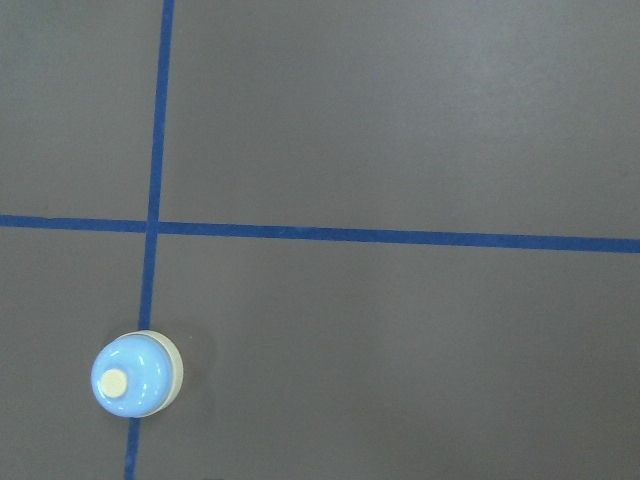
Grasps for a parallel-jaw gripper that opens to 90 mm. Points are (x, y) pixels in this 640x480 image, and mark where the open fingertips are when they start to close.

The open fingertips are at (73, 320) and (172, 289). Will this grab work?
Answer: No

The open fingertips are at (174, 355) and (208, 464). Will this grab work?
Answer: No

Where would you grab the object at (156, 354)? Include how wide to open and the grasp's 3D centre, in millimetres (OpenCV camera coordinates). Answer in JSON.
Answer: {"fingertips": [[126, 321], [157, 427]], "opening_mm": 82, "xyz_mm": [-135, 102, 348]}

